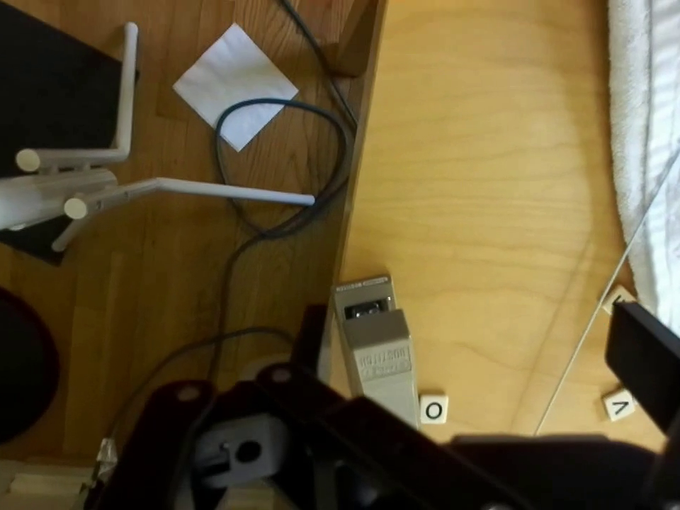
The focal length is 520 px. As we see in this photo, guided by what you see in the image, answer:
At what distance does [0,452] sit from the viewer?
1.11 metres

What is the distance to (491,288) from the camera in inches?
12.37

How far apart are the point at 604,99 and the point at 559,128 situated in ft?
0.10

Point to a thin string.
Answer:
(578, 347)

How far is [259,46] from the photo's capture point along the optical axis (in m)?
0.97

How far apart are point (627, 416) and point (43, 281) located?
103.4 cm

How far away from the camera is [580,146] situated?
0.30 meters

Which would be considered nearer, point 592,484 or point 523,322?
point 592,484

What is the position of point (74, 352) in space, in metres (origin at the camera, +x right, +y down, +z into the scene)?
(-0.524, 0.194, 1.069)

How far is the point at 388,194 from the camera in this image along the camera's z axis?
0.30 meters

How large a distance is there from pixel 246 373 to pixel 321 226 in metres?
0.35

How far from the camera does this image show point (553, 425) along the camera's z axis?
13.41 inches

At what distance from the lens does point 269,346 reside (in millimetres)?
1095

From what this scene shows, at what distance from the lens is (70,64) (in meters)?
0.96

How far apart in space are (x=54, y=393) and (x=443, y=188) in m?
1.05

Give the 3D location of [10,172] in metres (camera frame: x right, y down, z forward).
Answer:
(-0.598, -0.150, 0.993)

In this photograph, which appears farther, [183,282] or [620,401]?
[183,282]

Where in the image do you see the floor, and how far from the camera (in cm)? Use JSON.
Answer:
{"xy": [151, 297], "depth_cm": 105.8}

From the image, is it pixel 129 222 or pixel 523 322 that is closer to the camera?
pixel 523 322
